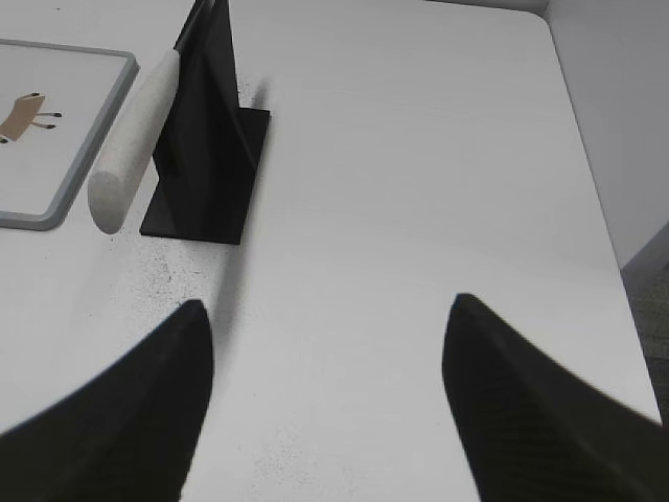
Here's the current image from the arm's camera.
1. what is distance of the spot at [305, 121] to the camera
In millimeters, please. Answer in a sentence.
The distance between the lens and the spot at [305, 121] is 486 millimetres.
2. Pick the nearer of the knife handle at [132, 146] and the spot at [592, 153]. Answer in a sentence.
Between the knife handle at [132, 146] and the spot at [592, 153], the one more in the foreground is the knife handle at [132, 146].
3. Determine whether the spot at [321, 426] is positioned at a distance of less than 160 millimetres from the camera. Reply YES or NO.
NO.
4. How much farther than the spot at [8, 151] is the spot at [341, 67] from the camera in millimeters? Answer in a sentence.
The depth gap between the spot at [8, 151] and the farther spot at [341, 67] is 102 millimetres.
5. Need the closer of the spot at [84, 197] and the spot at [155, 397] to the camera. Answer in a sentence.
Measured from the camera, the closer of the spot at [84, 197] and the spot at [155, 397] is the spot at [155, 397].
